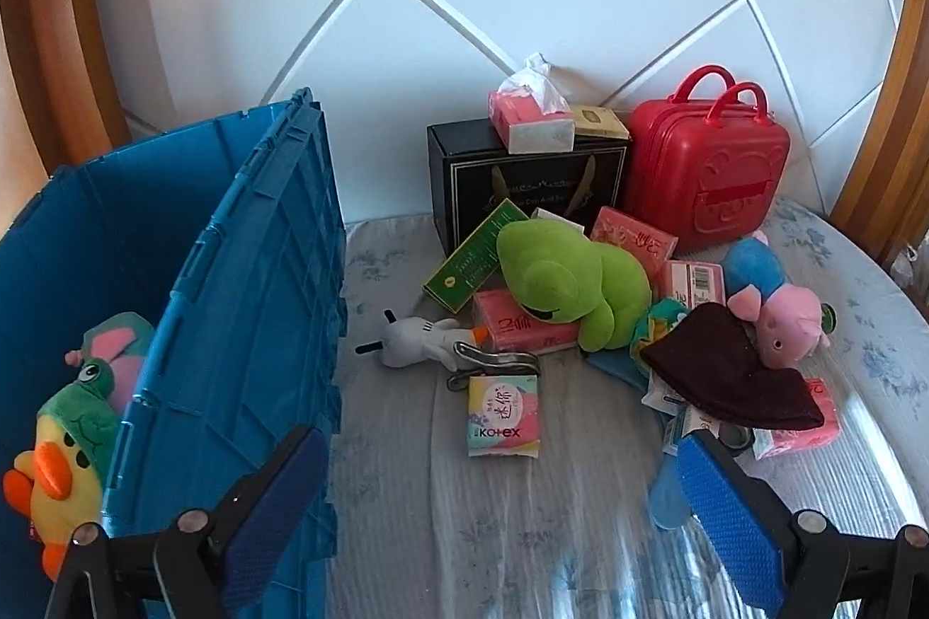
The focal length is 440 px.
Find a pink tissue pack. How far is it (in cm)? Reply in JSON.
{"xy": [513, 327], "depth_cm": 50.3}
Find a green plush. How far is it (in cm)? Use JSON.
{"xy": [560, 276], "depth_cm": 42.9}
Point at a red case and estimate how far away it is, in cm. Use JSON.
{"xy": [709, 160], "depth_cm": 53.4}
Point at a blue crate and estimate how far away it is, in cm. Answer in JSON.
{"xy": [245, 304], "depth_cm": 22.0}
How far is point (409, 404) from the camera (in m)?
0.489
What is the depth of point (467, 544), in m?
0.379
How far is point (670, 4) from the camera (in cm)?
53.7
